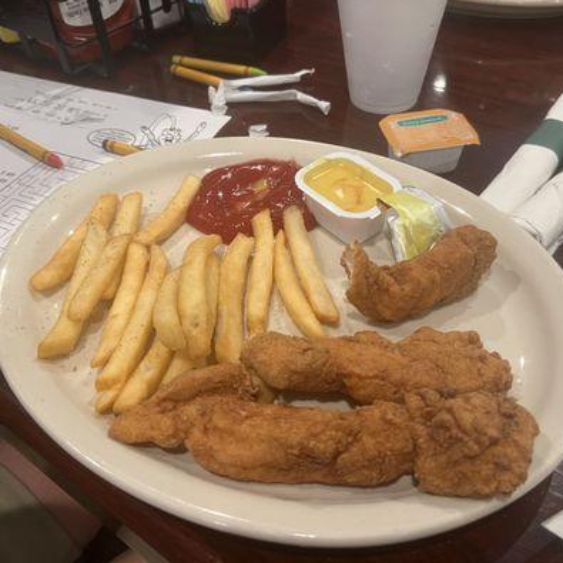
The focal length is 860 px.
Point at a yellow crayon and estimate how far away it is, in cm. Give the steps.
Pixel: (217, 66)
Endpoints: (173, 59), (265, 73)
Apparent size = √((265 - 173)² + (73 - 59)²) = 93 px
True size ≈ 7.2 cm
Distance = focal length · true size / apparent size = 860 · 7.2 / 93 = 66.6 cm
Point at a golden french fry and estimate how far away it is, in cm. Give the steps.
Pixel: (134, 327)
Endpoints: (113, 402), (163, 252)
Apparent size = √((163 - 113)² + (402 - 252)²) = 158 px
True size ≈ 7.8 cm
Distance = focal length · true size / apparent size = 860 · 7.8 / 158 = 42.5 cm
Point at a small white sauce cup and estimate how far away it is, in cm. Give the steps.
Pixel: (338, 214)
Endpoints: (302, 167), (378, 233)
Apparent size = √((378 - 302)² + (233 - 167)²) = 101 px
True size ≈ 5.7 cm
Distance = focal length · true size / apparent size = 860 · 5.7 / 101 = 48.5 cm
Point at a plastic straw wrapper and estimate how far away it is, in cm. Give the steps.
Pixel: (261, 96)
Endpoints: (210, 97), (329, 103)
Apparent size = √((329 - 210)² + (103 - 97)²) = 119 px
True size ≈ 8.7 cm
Distance = focal length · true size / apparent size = 860 · 8.7 / 119 = 62.9 cm
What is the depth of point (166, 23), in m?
0.714
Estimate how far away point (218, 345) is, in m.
0.431
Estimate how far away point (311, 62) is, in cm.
68.1
